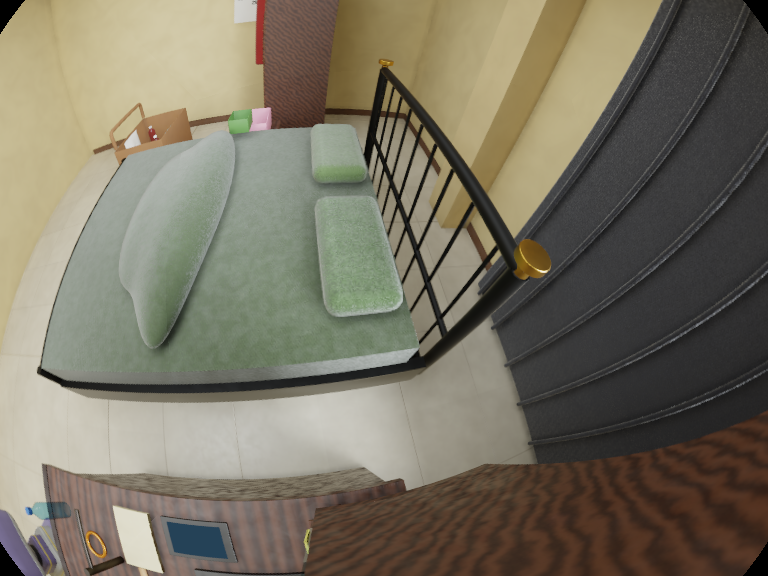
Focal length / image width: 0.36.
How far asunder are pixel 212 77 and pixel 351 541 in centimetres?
417.3

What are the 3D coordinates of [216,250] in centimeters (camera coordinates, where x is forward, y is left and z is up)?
(118.4, 82.2, 18.4)

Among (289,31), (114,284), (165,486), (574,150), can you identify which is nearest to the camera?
(165,486)

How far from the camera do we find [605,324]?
40.25 inches

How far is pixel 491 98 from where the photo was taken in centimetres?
143.8

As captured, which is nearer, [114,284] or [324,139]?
[114,284]

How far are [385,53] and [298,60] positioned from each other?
1.517m

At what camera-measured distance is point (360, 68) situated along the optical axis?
2.761m

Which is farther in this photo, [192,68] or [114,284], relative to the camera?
[192,68]

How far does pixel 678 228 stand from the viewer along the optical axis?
0.615 metres

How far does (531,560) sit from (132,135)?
3.668 metres

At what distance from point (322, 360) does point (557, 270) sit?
4.072ft

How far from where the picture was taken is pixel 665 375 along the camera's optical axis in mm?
683

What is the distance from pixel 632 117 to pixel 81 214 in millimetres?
4593

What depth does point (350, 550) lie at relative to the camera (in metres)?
0.295

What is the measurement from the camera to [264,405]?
138.3 cm

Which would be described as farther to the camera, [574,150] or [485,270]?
[485,270]

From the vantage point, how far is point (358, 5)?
6.521 feet

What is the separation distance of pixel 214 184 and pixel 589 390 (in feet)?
7.473

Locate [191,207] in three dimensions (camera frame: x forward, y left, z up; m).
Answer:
(1.097, 0.946, 0.396)

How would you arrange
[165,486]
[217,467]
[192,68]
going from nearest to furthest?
[165,486] < [217,467] < [192,68]

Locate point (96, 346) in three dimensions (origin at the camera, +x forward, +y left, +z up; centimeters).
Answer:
(78.0, 135.3, -27.5)

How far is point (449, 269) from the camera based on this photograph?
2.158 metres
